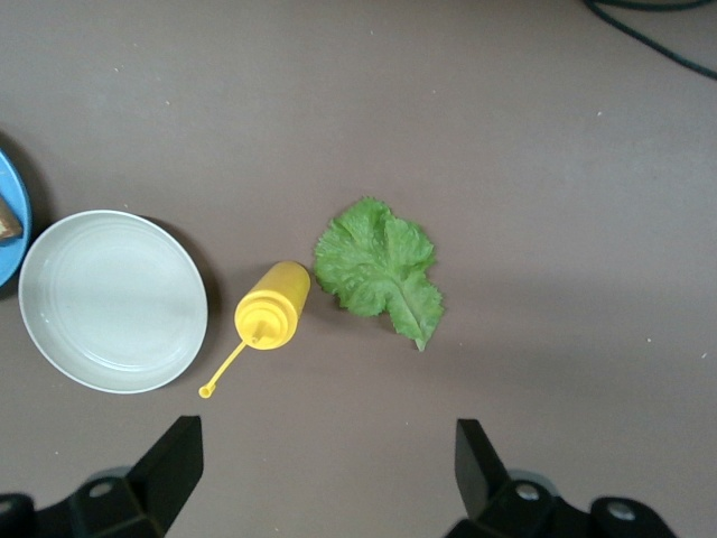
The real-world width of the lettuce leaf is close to 14.1 cm.
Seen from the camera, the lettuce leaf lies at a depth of 44.9 cm.
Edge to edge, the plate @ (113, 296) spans 19.6 cm.
